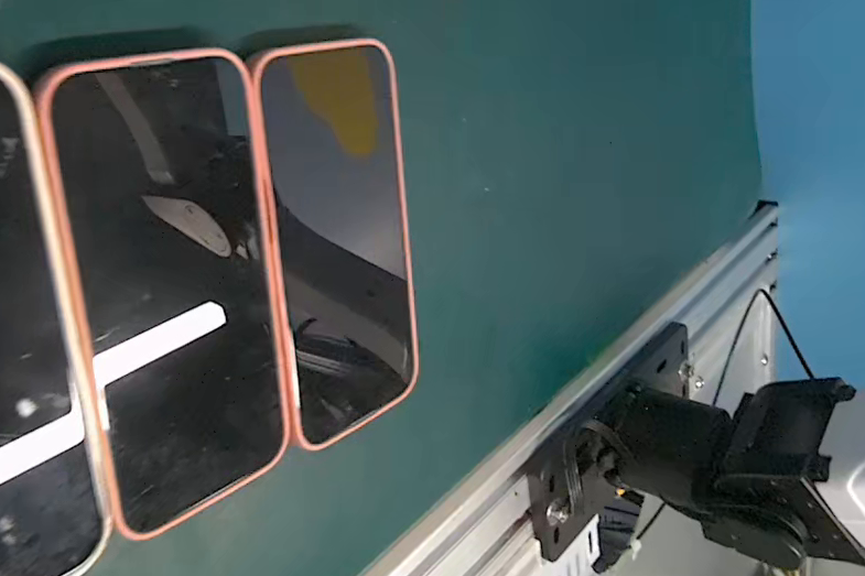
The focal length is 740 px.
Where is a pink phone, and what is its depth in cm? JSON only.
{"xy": [326, 86], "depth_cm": 28.8}
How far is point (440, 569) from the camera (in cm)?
37.9
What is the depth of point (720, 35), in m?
0.56
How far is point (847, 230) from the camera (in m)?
0.64
